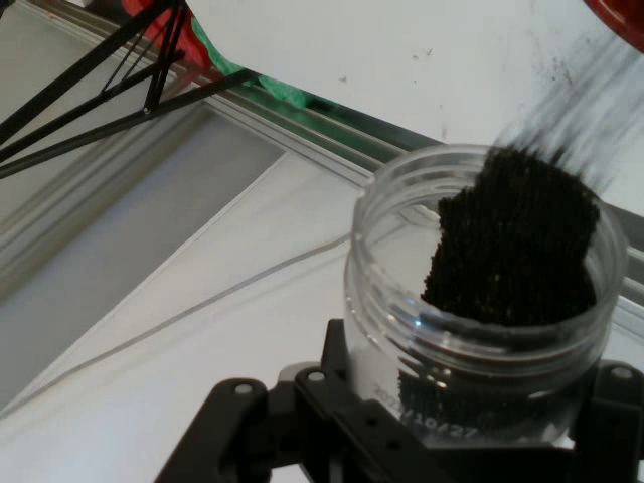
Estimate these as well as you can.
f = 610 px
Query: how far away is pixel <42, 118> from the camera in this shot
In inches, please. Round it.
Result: Approx. 54 inches.
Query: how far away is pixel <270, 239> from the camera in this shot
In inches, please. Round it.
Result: Approx. 35 inches.
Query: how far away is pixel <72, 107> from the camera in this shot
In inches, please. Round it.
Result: Approx. 55 inches.
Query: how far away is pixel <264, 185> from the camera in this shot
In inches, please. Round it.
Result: Approx. 38 inches.
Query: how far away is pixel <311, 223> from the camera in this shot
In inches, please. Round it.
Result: Approx. 34 inches.
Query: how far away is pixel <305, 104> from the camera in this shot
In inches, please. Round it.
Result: Approx. 36 inches.
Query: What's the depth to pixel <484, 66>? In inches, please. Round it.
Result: Approx. 17 inches.
